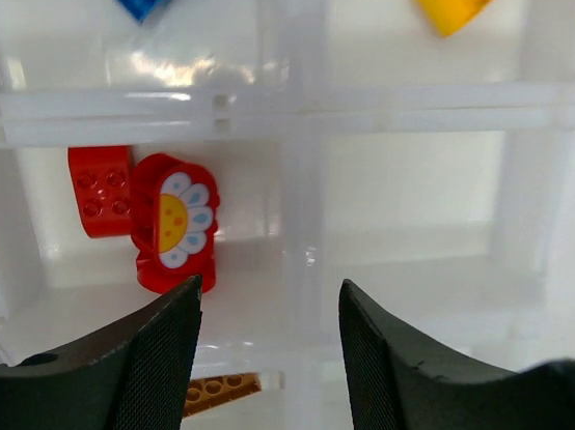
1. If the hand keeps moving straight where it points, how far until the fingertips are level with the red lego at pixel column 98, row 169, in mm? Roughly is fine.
86
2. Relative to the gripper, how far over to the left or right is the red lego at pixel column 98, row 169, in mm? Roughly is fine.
left by 97
